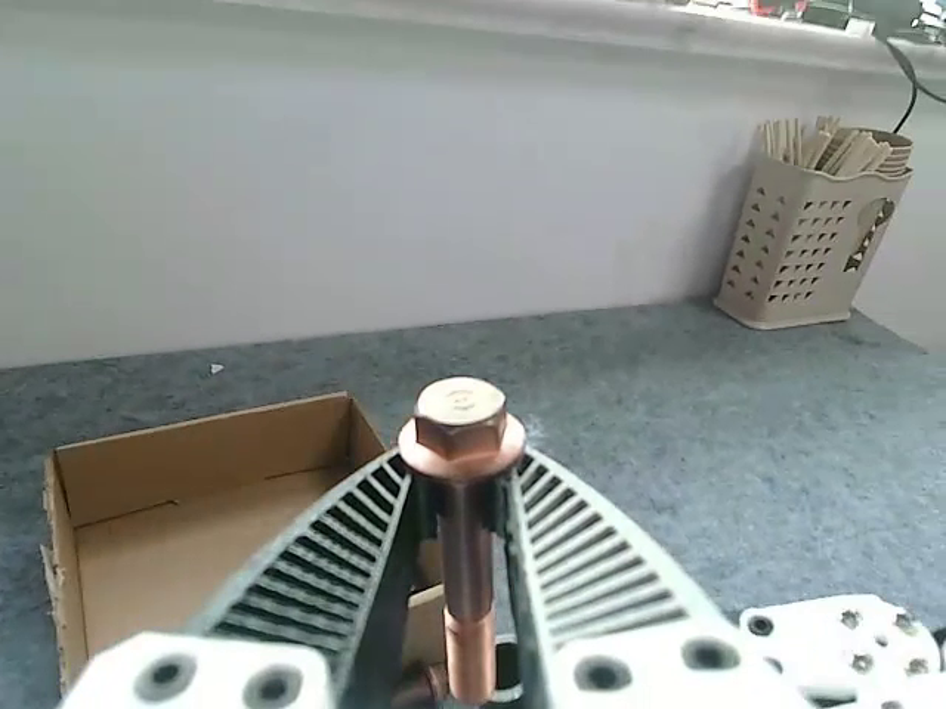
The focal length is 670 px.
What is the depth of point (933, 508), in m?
0.454
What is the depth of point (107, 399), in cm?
43.9
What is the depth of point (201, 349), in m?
0.503
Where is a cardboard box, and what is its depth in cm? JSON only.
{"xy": [158, 510], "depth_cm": 36.2}
